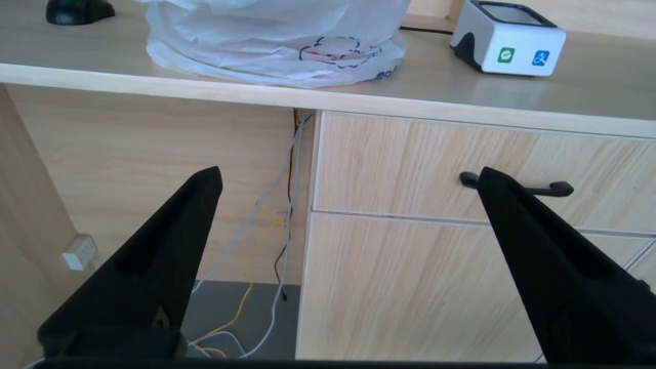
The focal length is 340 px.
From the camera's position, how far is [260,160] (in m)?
0.914

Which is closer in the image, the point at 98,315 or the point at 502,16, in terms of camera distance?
the point at 98,315

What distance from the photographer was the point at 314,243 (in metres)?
0.450

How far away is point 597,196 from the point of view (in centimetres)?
40.2

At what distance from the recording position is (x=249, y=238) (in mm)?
1114

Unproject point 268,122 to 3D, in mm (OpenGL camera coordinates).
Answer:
(-152, 176, -840)

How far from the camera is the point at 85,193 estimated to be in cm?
101.9

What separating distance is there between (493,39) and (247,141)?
2.090 ft

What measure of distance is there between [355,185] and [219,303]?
0.961 meters

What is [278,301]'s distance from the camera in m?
1.178

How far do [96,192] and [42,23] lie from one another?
71.4cm

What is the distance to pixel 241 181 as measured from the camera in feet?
3.161

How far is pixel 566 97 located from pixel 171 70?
416 millimetres

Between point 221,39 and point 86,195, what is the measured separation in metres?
0.997

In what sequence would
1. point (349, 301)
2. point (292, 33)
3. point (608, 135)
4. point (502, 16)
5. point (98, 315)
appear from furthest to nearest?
point (349, 301) → point (502, 16) → point (608, 135) → point (292, 33) → point (98, 315)

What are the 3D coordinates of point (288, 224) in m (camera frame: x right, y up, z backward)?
(-0.122, -0.099, -1.025)

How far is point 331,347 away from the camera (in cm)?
61.0

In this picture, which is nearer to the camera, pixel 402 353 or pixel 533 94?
pixel 533 94

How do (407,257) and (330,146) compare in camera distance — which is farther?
(407,257)

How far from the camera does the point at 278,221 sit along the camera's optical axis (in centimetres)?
105.8

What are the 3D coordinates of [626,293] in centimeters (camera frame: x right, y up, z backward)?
(6.6, -2.2, -7.4)

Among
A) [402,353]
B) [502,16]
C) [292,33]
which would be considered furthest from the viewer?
[402,353]

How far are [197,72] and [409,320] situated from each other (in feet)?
1.601
